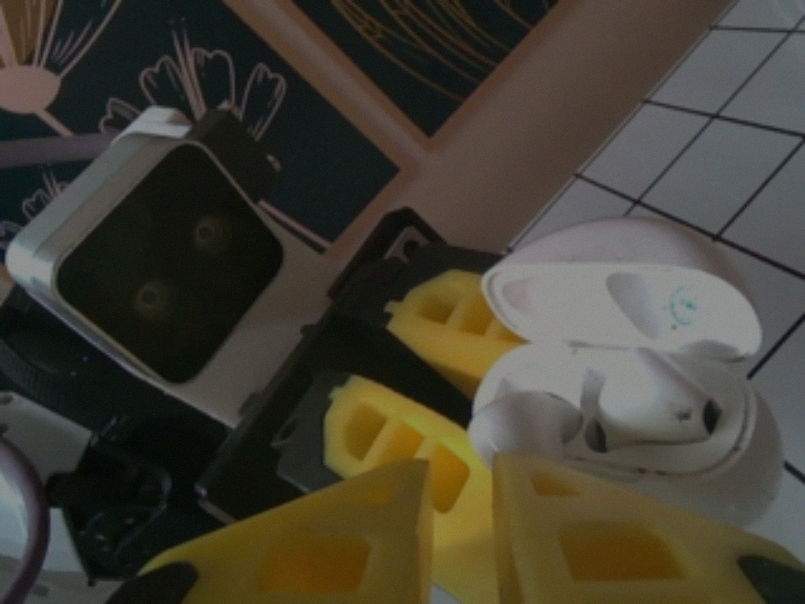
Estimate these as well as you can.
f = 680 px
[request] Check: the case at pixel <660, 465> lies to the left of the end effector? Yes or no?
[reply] No.
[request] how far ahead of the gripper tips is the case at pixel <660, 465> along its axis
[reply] 2.1cm in the pointing direction.
